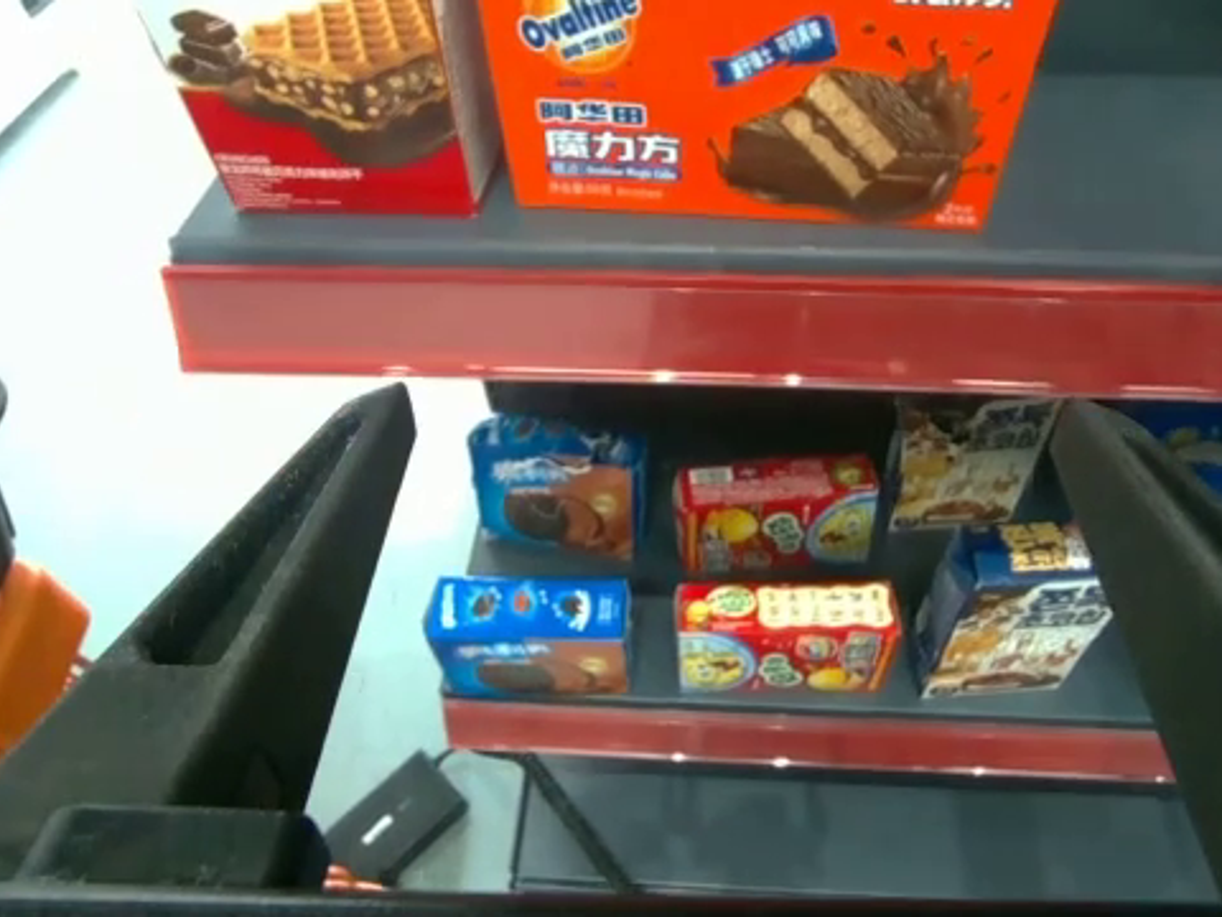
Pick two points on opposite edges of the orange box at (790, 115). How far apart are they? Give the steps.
Real size ≈ 15.5 cm
Edge pixels: (500, 115), (1019, 115)
Apparent size = 1019 - 500 = 519 px
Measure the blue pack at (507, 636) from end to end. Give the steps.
Real size ≈ 11.8 cm
Edge pixels: (428, 636), (625, 636)
Apparent size = 625 - 428 = 197 px
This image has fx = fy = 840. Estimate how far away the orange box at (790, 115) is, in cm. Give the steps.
Distance = focal length × real size / apparent size = 840 × 15.5 / 519 = 25.1 cm
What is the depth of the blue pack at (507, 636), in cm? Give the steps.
Distance = focal length × real size / apparent size = 840 × 11.8 / 197 = 50.3 cm
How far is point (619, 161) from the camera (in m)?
0.265
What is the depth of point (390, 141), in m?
0.270
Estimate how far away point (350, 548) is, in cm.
10.5
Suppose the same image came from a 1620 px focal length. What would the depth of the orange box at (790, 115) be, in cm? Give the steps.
Distance = focal length × real size / apparent size = 1620 × 15.5 / 519 = 48.4 cm
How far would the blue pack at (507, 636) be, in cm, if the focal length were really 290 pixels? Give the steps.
Distance = focal length × real size / apparent size = 290 × 11.8 / 197 = 17.4 cm
